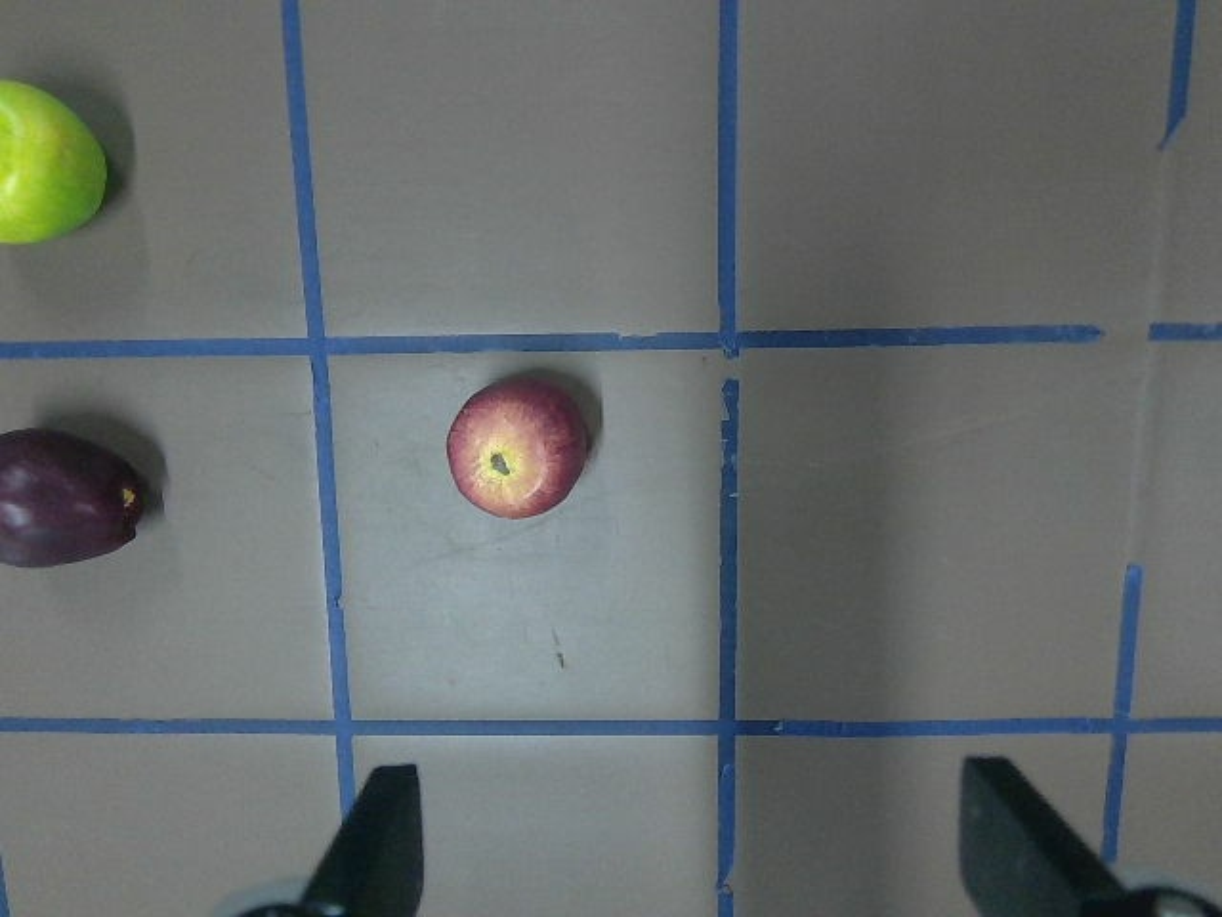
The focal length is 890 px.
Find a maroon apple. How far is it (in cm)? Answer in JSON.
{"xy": [518, 449], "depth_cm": 46.1}
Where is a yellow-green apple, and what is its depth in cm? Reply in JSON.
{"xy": [42, 163], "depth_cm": 44.6}
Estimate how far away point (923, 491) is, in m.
0.520
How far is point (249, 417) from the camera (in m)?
0.526
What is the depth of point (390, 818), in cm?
12.9
